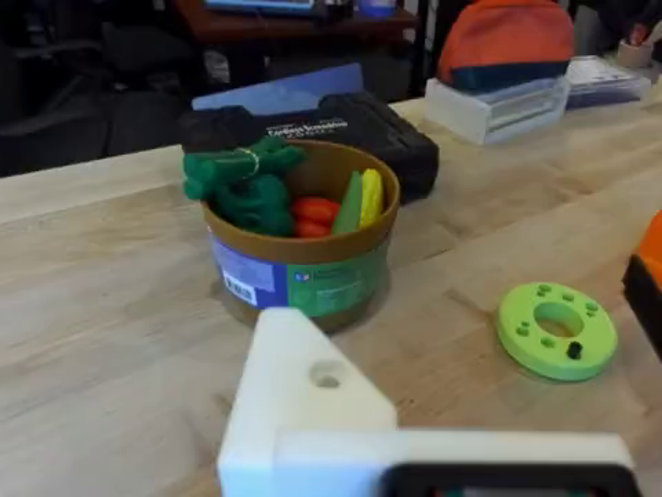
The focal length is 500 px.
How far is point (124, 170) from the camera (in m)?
0.540
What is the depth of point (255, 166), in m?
0.352
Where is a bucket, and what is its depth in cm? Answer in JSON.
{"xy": [316, 275], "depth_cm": 32.7}
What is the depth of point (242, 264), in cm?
32.8
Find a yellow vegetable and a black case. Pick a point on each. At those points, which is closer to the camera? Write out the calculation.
Yellow vegetable: pixel (371, 180), depth ≈ 38.1 cm
Black case: pixel (352, 122), depth ≈ 53.7 cm
Compare the depths: 38.1 < 53.7
Closer: yellow vegetable
